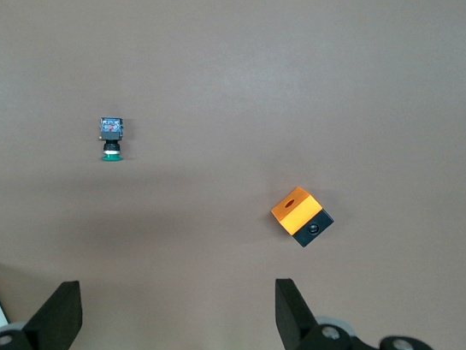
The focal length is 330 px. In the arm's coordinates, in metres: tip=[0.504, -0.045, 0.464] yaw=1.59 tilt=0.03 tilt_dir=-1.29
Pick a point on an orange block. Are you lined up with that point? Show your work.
Orange block: at (301, 215)
Going straight down, the gripper lands at: (200, 165)
Error right in the picture ≈ 0.175 m
Error up in the picture ≈ -0.078 m
Picture right, in the arm's axes = (cos(yaw), sin(yaw)) = (cos(1.59), sin(1.59)) = (-0.019, 1.000)
Picture up, in the arm's axes = (-sin(yaw), cos(yaw)) = (-1.000, -0.019)
Move = error right · picture right + error up · picture up = 0.175 · (-0.019, 1.000) + (-0.078) · (-1.000, -0.019) = (0.075, 0.176) m
Target = tip + move = (0.504, -0.045) + (0.075, 0.176) = (0.579, 0.131) m
Length of the move = √(0.075² + 0.176²) = 0.191 m
Lined up (within 0.02 m)? 0.191 ≥ 0.02, so no
